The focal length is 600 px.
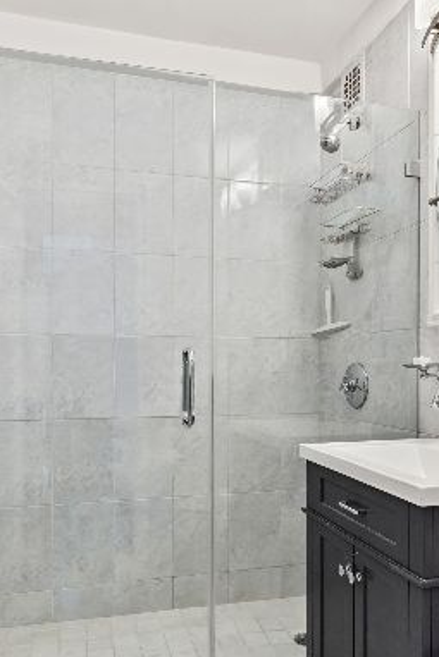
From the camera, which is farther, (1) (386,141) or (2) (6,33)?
(2) (6,33)

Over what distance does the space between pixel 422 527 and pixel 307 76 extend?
7.99 feet

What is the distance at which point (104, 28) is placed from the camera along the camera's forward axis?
276 centimetres

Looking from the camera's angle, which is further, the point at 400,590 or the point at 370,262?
the point at 370,262

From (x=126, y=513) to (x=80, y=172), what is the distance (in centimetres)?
121

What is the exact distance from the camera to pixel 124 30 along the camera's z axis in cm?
277

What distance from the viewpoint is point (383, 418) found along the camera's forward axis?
2109 mm

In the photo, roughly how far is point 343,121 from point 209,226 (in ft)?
2.10

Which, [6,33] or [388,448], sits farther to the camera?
[6,33]

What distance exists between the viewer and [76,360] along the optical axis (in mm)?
2117

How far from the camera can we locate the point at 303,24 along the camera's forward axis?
8.84 ft

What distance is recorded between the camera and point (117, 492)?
2.13 meters

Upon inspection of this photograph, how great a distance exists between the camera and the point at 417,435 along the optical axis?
6.72 feet

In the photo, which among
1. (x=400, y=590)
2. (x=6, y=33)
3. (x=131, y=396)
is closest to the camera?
(x=400, y=590)

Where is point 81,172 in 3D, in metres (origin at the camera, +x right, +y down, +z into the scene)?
(-0.48, -0.53, 2.16)

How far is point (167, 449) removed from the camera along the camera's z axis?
2.15 meters

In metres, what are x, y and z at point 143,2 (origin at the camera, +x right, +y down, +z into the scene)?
(-0.30, -1.30, 2.56)

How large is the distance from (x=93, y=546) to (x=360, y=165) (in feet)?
5.52

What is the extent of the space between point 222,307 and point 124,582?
1056 millimetres

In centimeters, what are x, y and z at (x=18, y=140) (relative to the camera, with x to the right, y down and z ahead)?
(-66, -61, 207)

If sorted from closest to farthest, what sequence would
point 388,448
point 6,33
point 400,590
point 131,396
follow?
point 400,590 < point 388,448 < point 131,396 < point 6,33

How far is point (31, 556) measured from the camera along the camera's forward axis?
2.07 m

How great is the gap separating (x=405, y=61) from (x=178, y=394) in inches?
57.5
